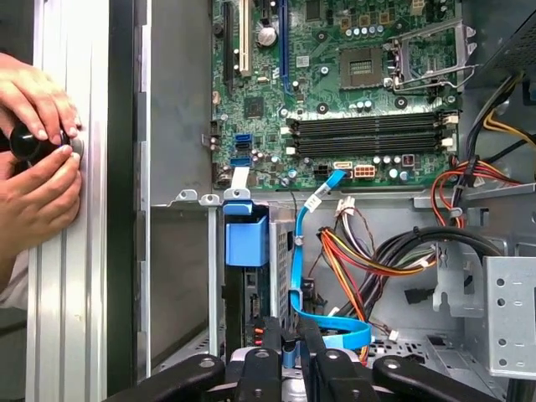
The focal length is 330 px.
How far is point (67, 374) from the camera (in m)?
0.421
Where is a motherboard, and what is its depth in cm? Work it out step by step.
Position in the image: (327, 85)
Edges: (212, 95), (458, 95)
Apparent span = 458 - 212 = 246 px
Physical span ~ 24.6 cm
Depth = focal length * physical span / apparent span = 330 * 24.6 / 246 = 33.0 cm
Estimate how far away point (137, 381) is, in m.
0.207
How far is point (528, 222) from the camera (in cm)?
19.2
